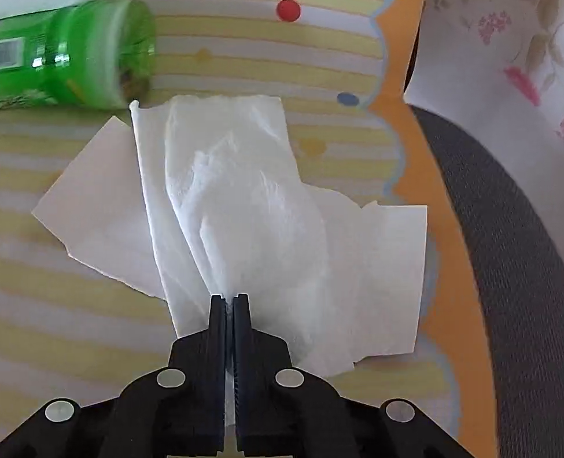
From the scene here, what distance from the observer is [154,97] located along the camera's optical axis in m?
0.192

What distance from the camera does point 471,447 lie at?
9.8 centimetres

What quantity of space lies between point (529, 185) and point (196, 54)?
0.437 metres

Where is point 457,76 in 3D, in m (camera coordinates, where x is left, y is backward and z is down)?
(-0.285, -0.482, -0.232)

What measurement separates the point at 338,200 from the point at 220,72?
0.377ft

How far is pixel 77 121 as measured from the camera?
0.168m

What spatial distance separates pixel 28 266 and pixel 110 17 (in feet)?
0.403

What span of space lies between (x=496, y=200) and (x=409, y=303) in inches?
3.48

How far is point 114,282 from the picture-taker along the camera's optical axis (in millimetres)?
122

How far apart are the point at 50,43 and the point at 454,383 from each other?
0.235 m

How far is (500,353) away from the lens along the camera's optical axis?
0.392ft

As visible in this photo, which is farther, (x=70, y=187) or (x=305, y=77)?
(x=305, y=77)

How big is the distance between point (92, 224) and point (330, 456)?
12.5cm

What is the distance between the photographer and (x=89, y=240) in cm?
13.0

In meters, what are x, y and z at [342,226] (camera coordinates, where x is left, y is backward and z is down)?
(-0.025, -0.146, -0.001)

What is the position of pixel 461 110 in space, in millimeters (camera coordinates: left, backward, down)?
(-289, -493, -180)

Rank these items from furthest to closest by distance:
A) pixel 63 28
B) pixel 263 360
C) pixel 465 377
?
pixel 63 28
pixel 465 377
pixel 263 360

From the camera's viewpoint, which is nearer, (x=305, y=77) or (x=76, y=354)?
(x=76, y=354)

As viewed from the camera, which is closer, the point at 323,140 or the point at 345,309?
the point at 345,309

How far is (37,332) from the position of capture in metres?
0.103

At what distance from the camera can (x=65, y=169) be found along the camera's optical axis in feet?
0.486

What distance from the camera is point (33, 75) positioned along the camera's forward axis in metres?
0.142

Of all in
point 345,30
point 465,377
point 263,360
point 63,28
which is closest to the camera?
point 263,360
